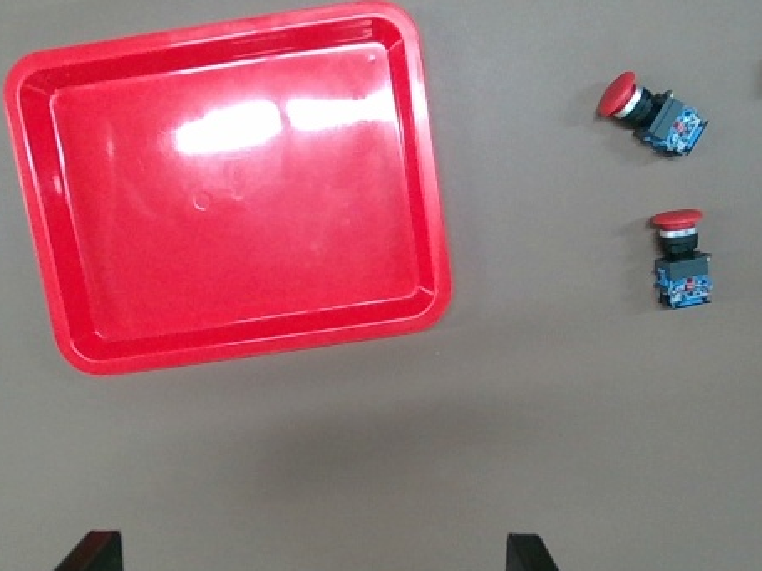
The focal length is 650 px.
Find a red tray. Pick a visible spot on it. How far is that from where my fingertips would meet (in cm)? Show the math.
Where the fingertips would meet: pixel (316, 547), depth ≈ 16.4 cm
Red tray: pixel (225, 186), depth ≈ 54.6 cm
Forward = object depth - fingertip depth = 54.6 - 16.4 = 38.2 cm
Right of the fingertips ≈ -10.1 cm
Down from the fingertips ≈ -15.9 cm
Total distance = √(forward² + right² + down²) = √(38.2² + (-10.1)² + (-15.9)²) = 42.6 cm
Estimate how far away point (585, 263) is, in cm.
55.7
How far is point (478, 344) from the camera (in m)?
0.567
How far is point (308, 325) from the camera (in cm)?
54.5
